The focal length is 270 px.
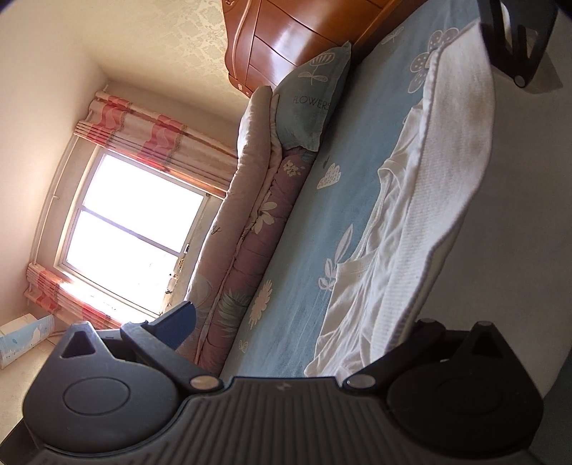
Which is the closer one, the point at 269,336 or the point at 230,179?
the point at 269,336

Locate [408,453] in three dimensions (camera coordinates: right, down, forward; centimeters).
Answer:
(2.4, 4.0, 3.5)

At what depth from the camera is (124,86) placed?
2.108 meters

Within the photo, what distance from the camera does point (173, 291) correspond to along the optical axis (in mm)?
2400

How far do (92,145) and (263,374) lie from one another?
9.300ft

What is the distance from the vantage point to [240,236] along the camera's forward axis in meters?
0.906

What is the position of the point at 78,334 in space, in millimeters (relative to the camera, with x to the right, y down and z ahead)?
(-75, 34, 72)

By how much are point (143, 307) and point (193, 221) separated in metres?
1.048

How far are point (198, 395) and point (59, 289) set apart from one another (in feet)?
9.771

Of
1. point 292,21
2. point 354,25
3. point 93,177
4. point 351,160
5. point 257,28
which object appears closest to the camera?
point 351,160

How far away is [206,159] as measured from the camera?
2283 mm

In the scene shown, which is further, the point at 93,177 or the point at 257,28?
the point at 93,177

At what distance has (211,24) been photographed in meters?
1.040

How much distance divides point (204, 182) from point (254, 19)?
1.586 m

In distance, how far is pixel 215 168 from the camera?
2302 mm

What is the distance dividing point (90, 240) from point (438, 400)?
9.923ft

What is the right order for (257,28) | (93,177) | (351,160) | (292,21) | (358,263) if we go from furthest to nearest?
(93,177) > (257,28) > (292,21) > (351,160) > (358,263)

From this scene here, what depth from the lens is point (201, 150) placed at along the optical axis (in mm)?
2264

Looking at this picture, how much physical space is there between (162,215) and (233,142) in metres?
0.994

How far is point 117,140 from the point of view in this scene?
81.91 inches

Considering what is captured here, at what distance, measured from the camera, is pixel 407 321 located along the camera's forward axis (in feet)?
0.329

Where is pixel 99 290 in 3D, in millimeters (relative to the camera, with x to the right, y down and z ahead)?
(-1929, 515, 2293)

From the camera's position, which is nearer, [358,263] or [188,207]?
[358,263]
